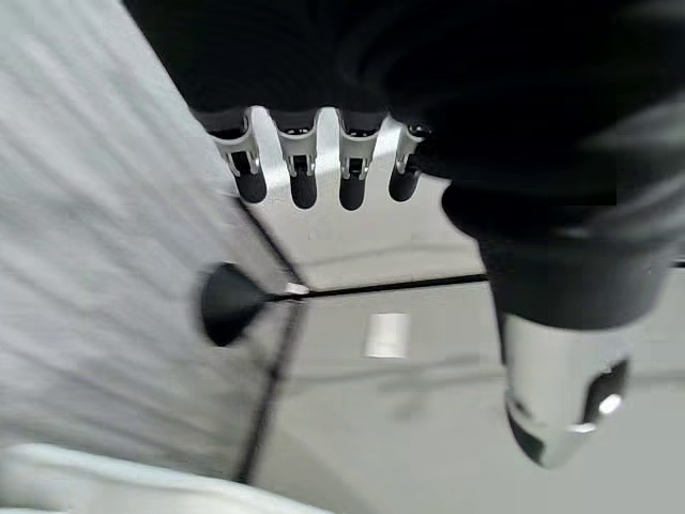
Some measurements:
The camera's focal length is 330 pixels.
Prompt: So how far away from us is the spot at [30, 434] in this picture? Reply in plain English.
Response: The depth is 51.3 cm.

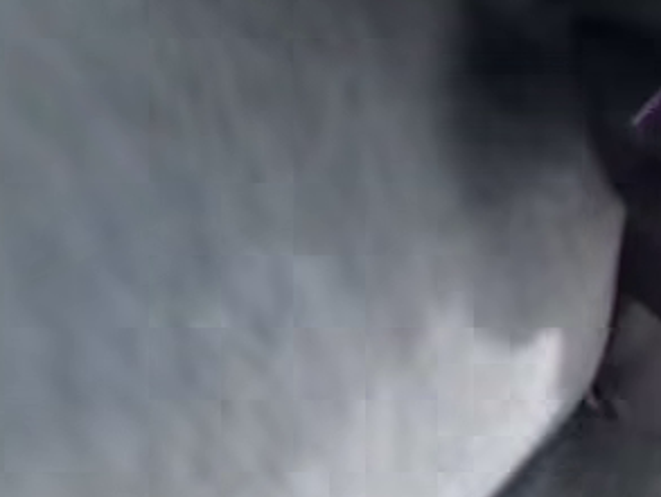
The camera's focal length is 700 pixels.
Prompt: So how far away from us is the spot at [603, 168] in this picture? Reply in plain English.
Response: The depth is 7.2 cm.

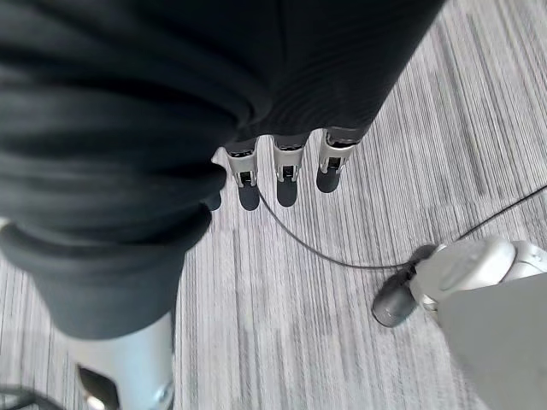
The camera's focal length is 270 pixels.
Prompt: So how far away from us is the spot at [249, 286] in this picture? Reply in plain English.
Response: The depth is 60.3 cm.

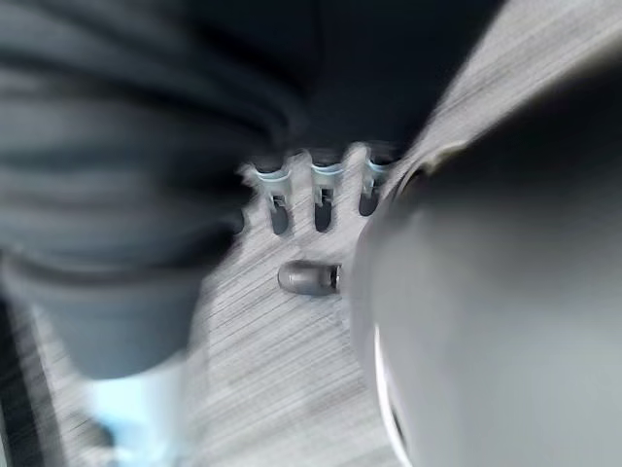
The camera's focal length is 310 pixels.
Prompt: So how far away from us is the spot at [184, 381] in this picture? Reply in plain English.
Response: The depth is 18.0 cm.

